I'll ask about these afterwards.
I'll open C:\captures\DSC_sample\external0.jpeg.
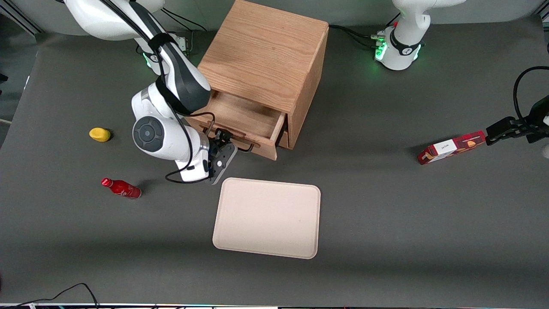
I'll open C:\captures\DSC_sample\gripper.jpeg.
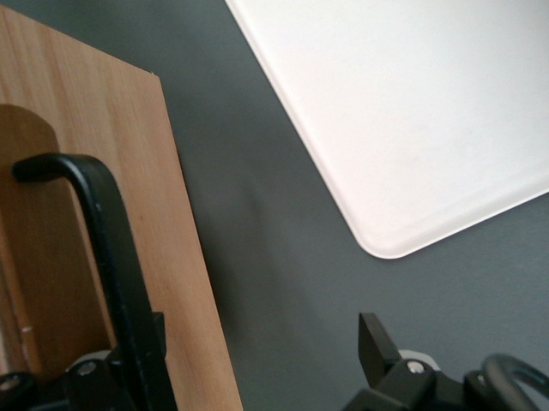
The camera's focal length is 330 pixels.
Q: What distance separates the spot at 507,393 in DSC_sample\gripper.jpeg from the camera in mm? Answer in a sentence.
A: The distance between the lens and the spot at 507,393 in DSC_sample\gripper.jpeg is 83 mm.
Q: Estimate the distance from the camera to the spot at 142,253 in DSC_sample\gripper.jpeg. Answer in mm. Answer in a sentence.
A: The estimated depth of the spot at 142,253 in DSC_sample\gripper.jpeg from the camera is 180 mm.
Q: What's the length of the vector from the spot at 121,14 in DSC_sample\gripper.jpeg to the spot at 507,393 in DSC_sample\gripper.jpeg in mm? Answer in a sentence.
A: The spot at 121,14 in DSC_sample\gripper.jpeg and the spot at 507,393 in DSC_sample\gripper.jpeg are 499 mm apart.
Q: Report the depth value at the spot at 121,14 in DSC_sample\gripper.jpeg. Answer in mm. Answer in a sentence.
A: The spot at 121,14 in DSC_sample\gripper.jpeg lies at roughly 406 mm from the camera.
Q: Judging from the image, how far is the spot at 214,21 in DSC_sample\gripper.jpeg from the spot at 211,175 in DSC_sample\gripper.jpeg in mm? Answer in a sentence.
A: The actual distance between the spot at 214,21 in DSC_sample\gripper.jpeg and the spot at 211,175 in DSC_sample\gripper.jpeg is close to 175 mm.
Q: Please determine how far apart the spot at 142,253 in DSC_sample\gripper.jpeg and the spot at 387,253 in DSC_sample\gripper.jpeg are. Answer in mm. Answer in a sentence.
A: The distance of the spot at 142,253 in DSC_sample\gripper.jpeg from the spot at 387,253 in DSC_sample\gripper.jpeg is about 248 mm.
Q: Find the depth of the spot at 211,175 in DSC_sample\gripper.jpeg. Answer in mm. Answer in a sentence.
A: The camera is separated from the spot at 211,175 in DSC_sample\gripper.jpeg by 394 mm.
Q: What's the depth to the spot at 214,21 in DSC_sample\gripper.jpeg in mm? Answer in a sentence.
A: The z-distance from the camera to the spot at 214,21 in DSC_sample\gripper.jpeg is 371 mm.
